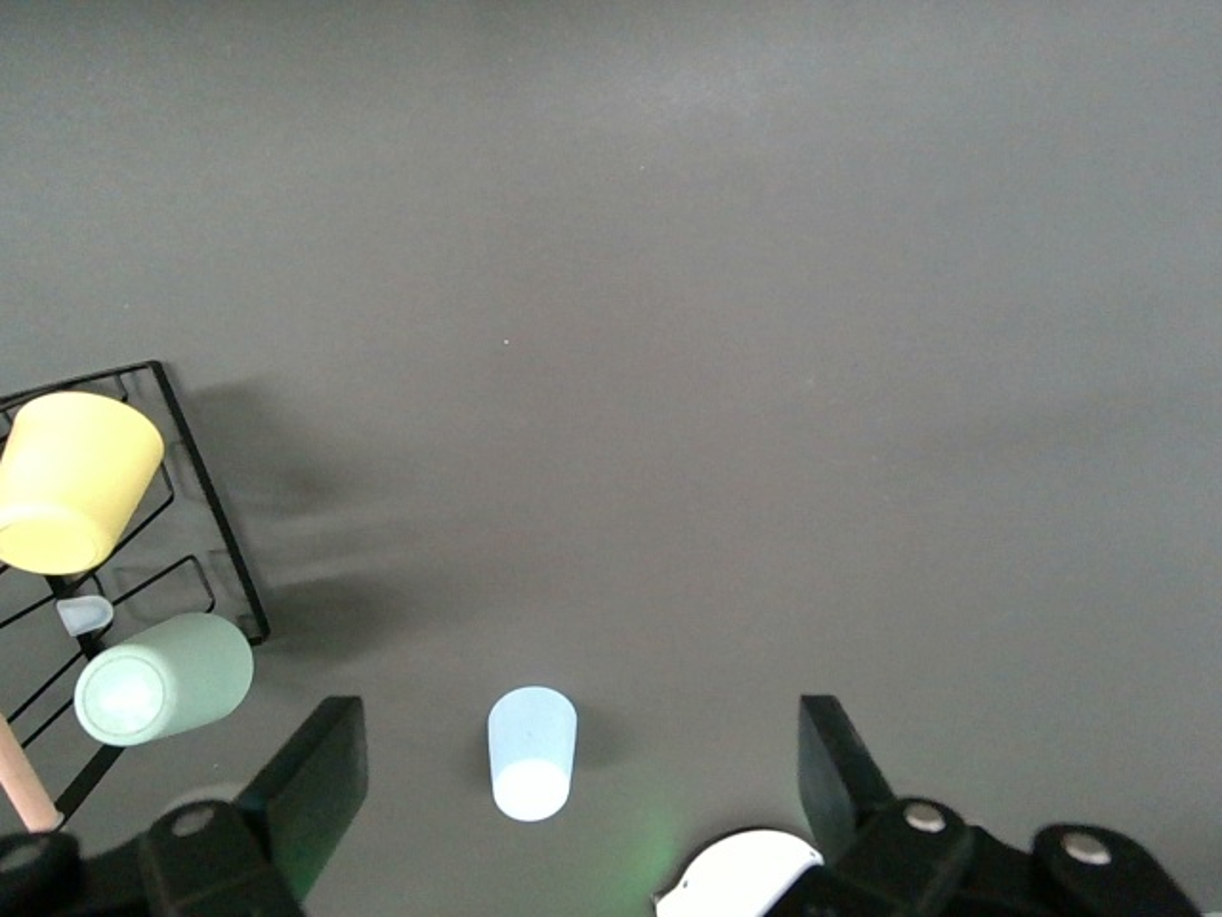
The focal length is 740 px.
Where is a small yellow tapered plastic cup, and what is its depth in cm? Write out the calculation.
Pixel: (83, 453)
Endpoints: (36, 572), (104, 396)
Apparent size = √((104 − 36)² + (572 − 396)²) = 189 px
Real size ≈ 10.6 cm
Depth = focal length × real size / apparent size = 740 × 10.6 / 189 = 41.5 cm
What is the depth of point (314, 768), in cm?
12.8
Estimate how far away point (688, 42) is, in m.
0.485
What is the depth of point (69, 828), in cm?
62.2
